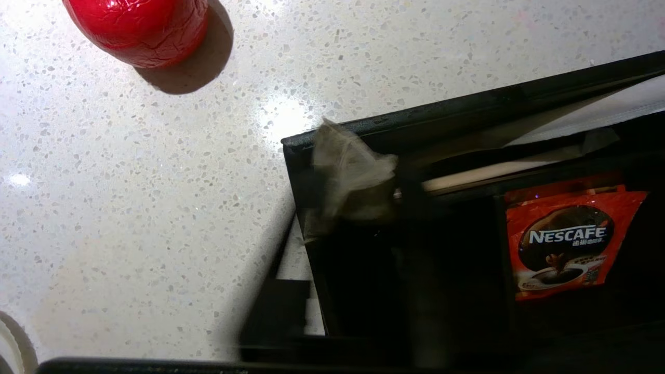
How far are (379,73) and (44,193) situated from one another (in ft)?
0.805

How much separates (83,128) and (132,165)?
4.5cm

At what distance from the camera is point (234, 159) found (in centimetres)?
22.3

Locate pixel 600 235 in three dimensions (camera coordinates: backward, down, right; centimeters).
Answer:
(-16.6, 2.2, 13.7)

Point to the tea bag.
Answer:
(351, 182)

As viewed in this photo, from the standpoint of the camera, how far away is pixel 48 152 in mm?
229

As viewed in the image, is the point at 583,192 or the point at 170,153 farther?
the point at 170,153

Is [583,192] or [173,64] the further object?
[173,64]

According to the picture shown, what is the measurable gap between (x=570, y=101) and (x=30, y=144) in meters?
0.327

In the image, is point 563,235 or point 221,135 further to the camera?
point 221,135

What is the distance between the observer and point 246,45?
0.223 meters

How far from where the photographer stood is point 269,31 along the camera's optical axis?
0.222 metres

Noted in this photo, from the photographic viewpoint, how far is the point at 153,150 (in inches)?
8.80

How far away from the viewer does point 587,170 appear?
152 millimetres

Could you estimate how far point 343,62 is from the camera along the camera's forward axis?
22.3 cm

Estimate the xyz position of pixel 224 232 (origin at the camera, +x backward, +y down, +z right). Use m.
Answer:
(-0.224, 0.028, -0.072)

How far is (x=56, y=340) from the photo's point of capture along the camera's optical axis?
23.2cm

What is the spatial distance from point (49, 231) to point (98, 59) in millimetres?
124
